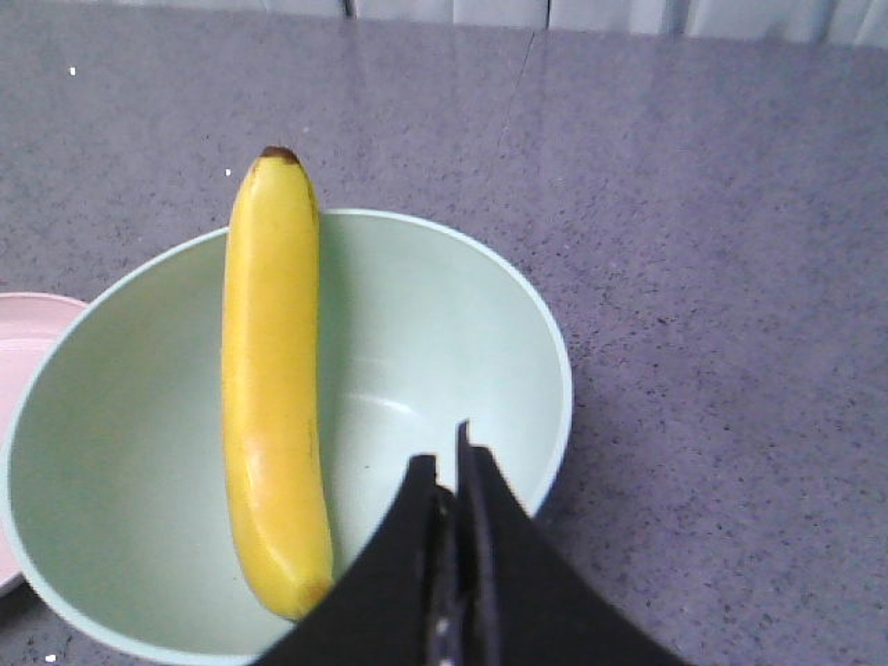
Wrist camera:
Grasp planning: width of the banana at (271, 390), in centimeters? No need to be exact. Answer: 4
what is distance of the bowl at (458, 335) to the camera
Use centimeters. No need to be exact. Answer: 32
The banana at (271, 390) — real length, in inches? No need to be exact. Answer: 7
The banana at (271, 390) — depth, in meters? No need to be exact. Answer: 0.28
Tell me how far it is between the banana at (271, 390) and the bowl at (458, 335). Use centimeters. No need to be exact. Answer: 9
